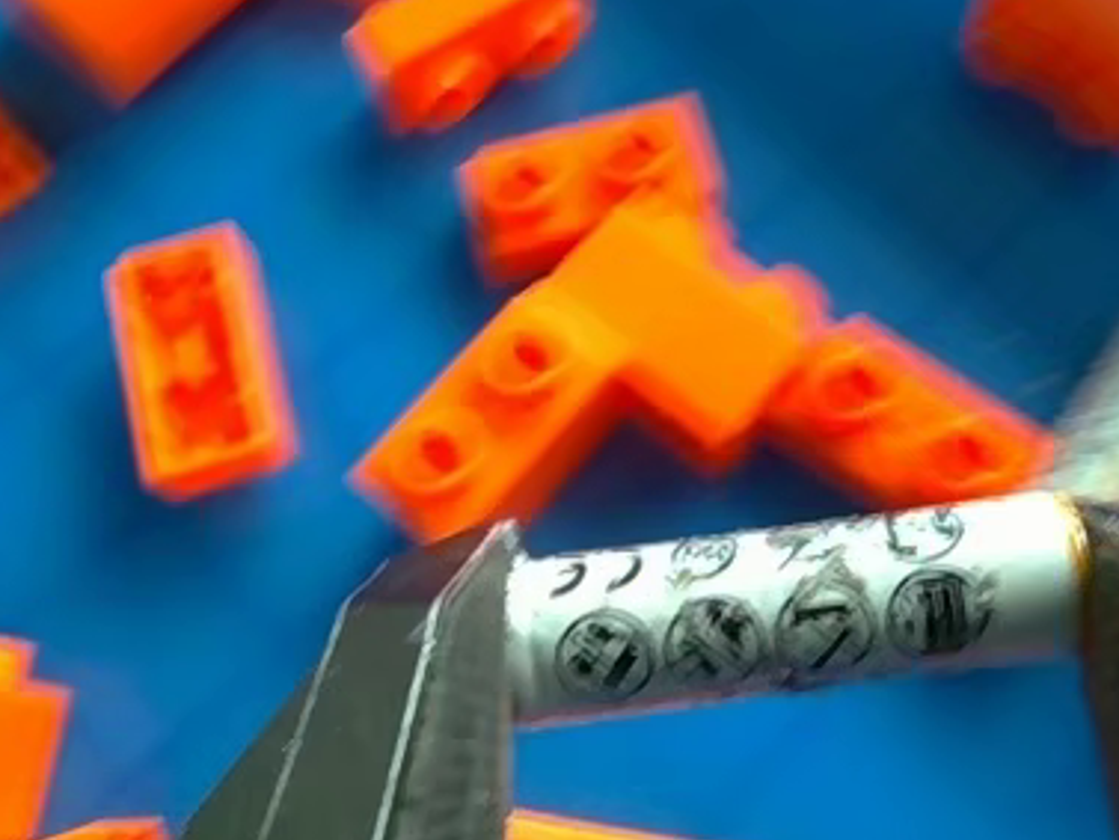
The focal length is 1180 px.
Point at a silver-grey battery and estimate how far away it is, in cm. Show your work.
Pixel: (966, 586)
Endpoints: (787, 528), (808, 687)
Apparent span = √((808 - 787)² + (687 - 528)²) = 160 px
True span ≈ 1.4 cm
Distance from the camera = focal length · true span / apparent span = 1180 · 1.4 / 160 = 10.3 cm
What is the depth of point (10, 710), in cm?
13.2
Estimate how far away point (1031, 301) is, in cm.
15.7
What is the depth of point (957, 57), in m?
0.167
